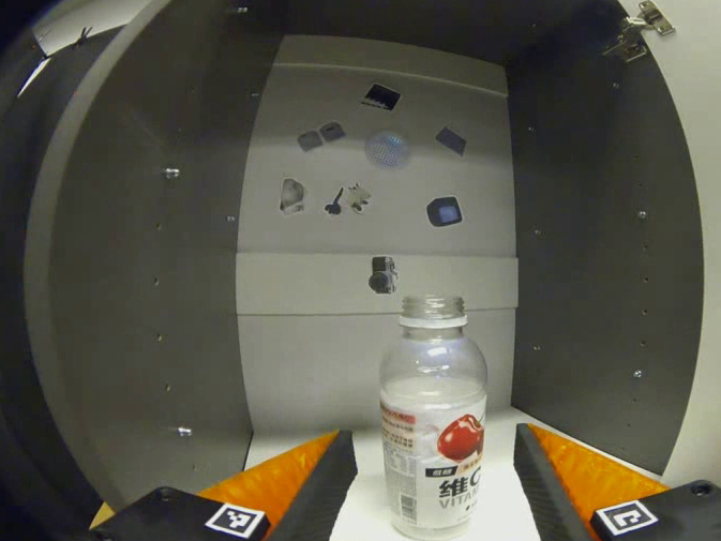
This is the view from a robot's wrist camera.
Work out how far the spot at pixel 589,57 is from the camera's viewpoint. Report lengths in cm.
Around 25.1 cm.

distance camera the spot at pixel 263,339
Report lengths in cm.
Estimated at 36.9 cm.

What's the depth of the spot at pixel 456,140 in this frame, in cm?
Close to 42.6 cm.

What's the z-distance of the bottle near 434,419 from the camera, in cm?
Around 16.0 cm.

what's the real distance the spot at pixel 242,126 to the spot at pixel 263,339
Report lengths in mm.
I get 266 mm.

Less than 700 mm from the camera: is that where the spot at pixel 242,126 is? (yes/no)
Yes.

